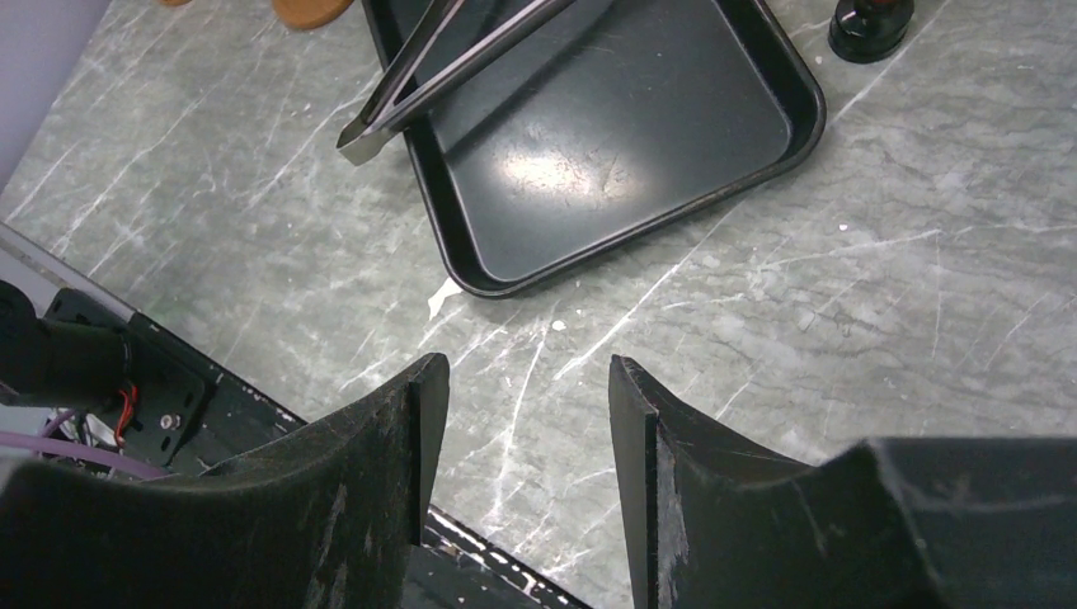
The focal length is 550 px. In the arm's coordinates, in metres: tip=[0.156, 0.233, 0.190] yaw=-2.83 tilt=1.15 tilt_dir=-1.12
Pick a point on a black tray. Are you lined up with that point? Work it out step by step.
Black tray: pixel (648, 108)
Where the gripper would land, going straight down: (634, 412)
Error right in the image ≈ 0.018 m
Error up in the image ≈ 0.194 m
Image right, in the arm's axes = (cos(yaw), sin(yaw)) = (cos(-2.83), sin(-2.83)) = (-0.952, -0.307)
Image up, in the arm's axes = (-sin(yaw), cos(yaw)) = (0.307, -0.952)
Move = error right × image right + error up × image up = 0.018 × (-0.952, -0.307) + 0.194 × (0.307, -0.952) = (0.042, -0.190) m
Target = tip + move = (0.156, 0.233) + (0.042, -0.190) = (0.198, 0.043) m
Distance to move = √(0.042² + (-0.190)²) = 0.195 m
Lined up (within 0.02 m)? 0.195 ≥ 0.02, so no
